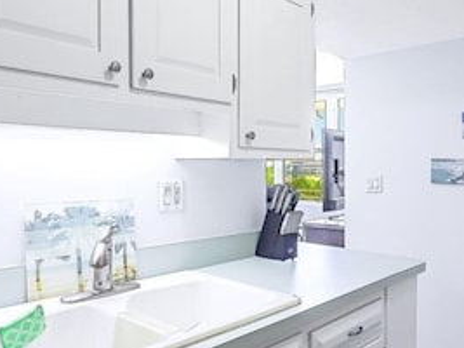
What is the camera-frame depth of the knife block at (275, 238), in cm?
205.5
